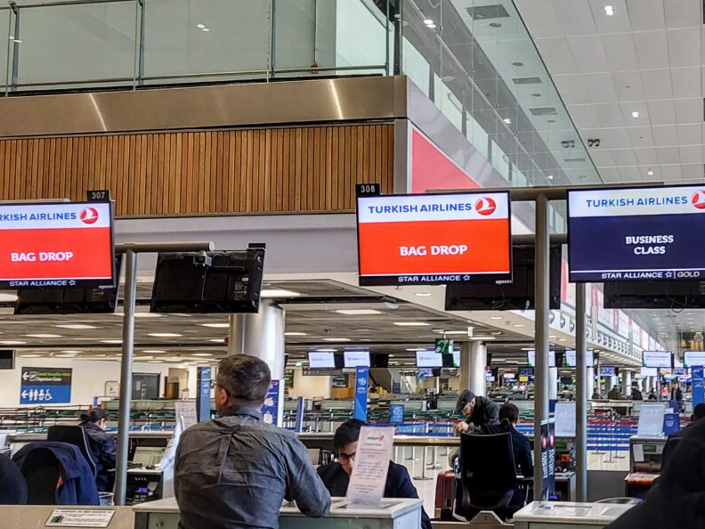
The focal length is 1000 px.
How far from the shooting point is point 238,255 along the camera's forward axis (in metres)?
6.55

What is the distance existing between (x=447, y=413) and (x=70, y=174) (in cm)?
957

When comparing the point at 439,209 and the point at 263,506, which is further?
the point at 439,209

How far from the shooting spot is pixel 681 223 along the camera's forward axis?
16.4 feet

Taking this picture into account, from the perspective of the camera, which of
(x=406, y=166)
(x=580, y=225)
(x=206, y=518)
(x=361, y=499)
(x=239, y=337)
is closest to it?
(x=206, y=518)

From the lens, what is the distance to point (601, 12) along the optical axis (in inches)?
472

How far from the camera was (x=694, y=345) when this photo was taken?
64.4m

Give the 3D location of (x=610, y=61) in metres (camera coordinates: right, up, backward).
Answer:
(3.44, 2.70, -13.55)

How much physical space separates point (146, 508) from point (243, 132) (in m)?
6.11

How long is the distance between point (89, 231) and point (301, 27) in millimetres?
4108

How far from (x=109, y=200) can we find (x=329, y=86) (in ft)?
12.3

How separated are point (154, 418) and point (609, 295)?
12.1 m

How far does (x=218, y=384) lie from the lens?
3.39 metres

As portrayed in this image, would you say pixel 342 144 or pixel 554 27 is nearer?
pixel 342 144

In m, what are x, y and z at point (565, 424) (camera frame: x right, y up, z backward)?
(1.37, -1.03, -6.51)

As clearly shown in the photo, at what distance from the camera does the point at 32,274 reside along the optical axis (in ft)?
19.5

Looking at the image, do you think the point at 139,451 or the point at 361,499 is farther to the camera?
the point at 139,451

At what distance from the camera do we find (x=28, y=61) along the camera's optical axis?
10.0m

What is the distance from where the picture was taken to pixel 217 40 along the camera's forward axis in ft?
31.4

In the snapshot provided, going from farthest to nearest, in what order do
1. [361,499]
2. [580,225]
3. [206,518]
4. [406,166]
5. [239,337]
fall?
[239,337] > [406,166] > [580,225] > [361,499] > [206,518]

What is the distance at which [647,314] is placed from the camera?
1501 inches

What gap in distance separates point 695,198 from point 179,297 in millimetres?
3286

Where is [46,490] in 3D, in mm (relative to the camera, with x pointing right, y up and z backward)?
(-1767, -1304, -5736)
